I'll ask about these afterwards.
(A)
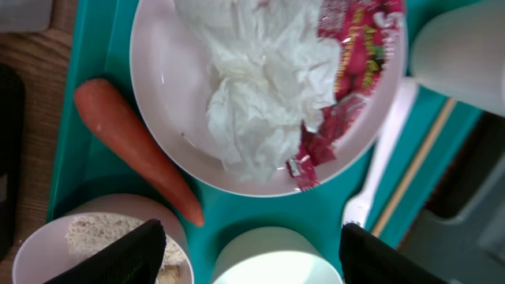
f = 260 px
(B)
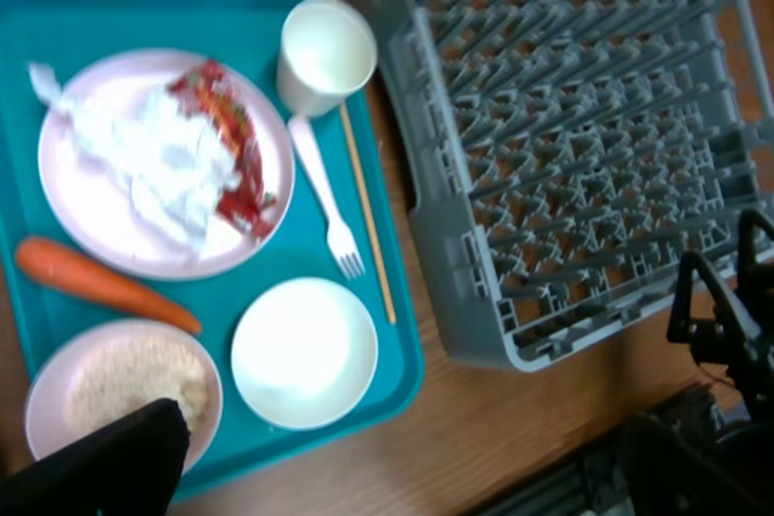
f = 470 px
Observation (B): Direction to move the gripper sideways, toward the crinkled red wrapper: left.
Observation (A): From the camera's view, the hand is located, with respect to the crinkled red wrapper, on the left.
